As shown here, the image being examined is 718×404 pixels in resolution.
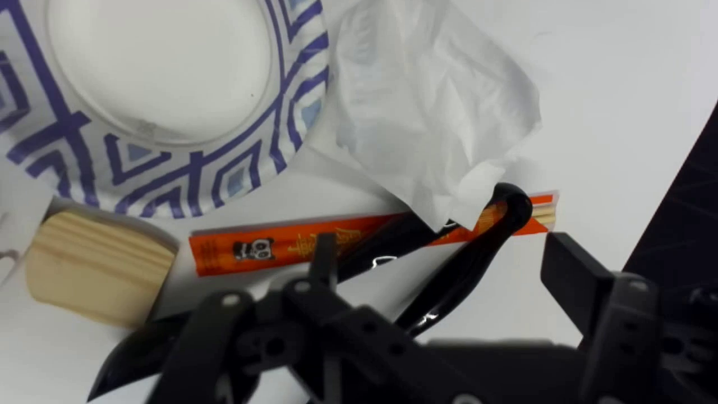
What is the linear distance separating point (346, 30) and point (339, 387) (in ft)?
0.527

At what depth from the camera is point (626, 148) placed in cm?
25.6

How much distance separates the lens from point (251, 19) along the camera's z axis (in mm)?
193

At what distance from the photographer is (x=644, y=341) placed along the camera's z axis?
0.087m

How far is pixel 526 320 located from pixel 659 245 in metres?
1.304

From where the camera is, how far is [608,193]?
0.873ft

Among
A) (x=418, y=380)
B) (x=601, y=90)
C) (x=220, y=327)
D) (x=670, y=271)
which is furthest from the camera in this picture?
(x=670, y=271)

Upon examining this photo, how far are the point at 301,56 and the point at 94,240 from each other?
0.488 feet

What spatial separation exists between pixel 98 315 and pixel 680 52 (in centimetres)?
36.6

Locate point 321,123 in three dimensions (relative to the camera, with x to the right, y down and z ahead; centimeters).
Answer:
(-2.2, -4.3, 22.1)

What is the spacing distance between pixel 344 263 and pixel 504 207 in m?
0.101

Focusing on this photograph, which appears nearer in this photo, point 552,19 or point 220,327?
point 220,327

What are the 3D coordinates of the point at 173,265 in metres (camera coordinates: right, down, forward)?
(-0.108, 0.035, 0.236)

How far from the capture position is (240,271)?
236 mm

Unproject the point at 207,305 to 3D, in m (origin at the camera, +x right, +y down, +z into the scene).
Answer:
(-0.040, 0.026, 0.107)

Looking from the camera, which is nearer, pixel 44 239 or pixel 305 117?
pixel 305 117

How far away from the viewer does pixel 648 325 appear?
0.305ft

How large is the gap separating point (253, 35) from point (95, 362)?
21.9cm

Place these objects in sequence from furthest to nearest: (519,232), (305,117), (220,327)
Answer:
1. (519,232)
2. (305,117)
3. (220,327)

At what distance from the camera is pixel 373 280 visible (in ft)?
0.860

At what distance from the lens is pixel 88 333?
246 millimetres

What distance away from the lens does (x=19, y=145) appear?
16.9 centimetres

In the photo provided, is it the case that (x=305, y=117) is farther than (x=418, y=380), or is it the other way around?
(x=305, y=117)
